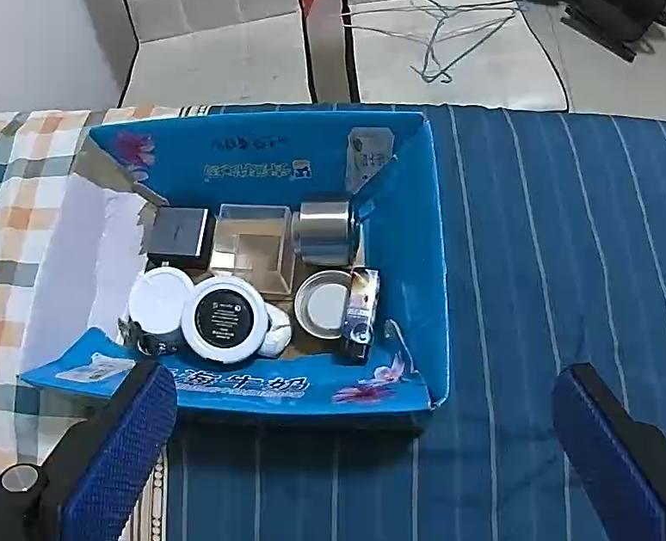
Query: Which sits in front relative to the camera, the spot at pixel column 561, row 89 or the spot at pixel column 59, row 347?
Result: spot at pixel column 59, row 347
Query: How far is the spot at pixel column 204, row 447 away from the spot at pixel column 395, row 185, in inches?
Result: 11.4
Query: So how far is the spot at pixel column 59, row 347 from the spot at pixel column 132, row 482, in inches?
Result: 15.2
